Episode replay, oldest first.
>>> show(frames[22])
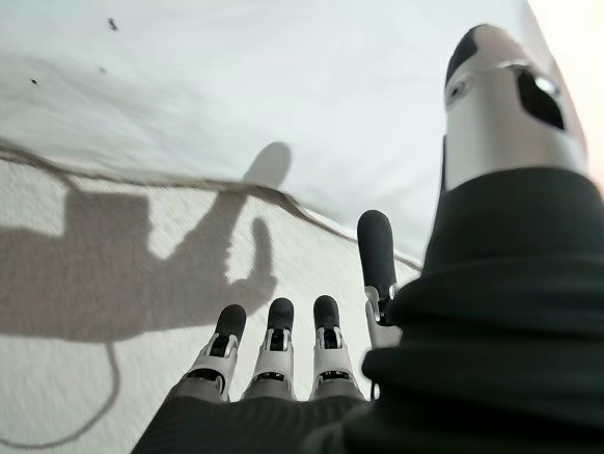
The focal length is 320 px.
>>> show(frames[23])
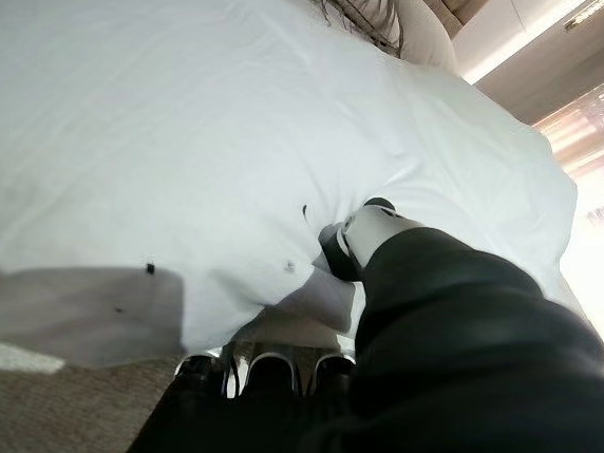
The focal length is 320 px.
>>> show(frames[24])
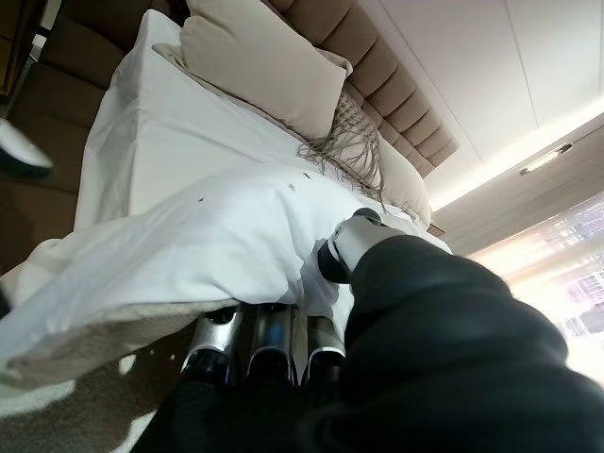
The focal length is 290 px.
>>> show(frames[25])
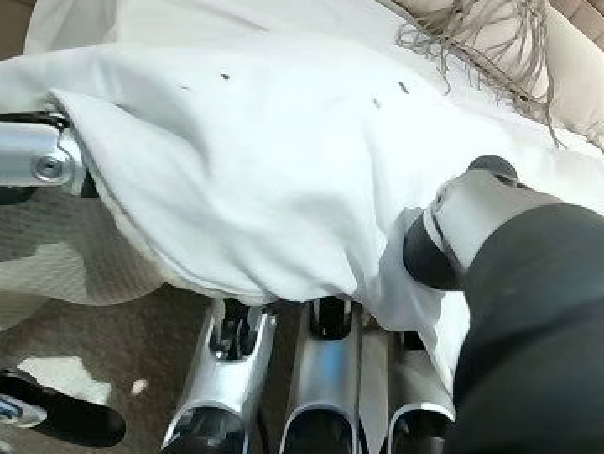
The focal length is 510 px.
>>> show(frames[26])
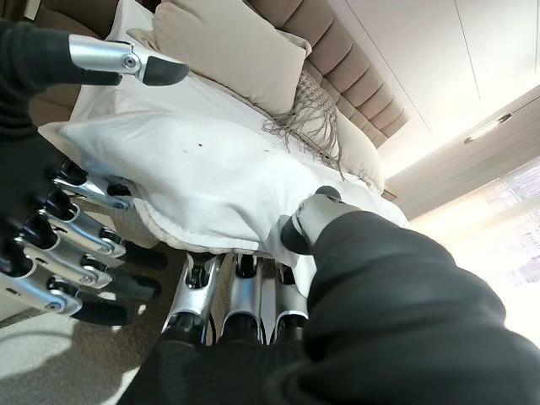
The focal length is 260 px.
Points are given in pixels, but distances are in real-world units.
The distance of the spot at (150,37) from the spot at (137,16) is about 10.0 cm.
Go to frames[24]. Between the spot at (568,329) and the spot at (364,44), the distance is 236.6 cm.
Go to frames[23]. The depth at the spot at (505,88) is 230.8 cm.
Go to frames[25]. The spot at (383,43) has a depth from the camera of 87.2 cm.
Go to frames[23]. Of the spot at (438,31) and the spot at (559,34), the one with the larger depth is the spot at (559,34).
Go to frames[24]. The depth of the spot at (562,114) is 194.8 cm.
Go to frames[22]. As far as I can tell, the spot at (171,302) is 18.4 cm from the camera.
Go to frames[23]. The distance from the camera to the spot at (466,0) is 156.8 cm.
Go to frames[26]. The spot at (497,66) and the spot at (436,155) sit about 84.5 cm from each other.
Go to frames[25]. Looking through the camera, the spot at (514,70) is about 110.6 cm away.
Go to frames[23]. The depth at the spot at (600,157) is 202.0 cm.
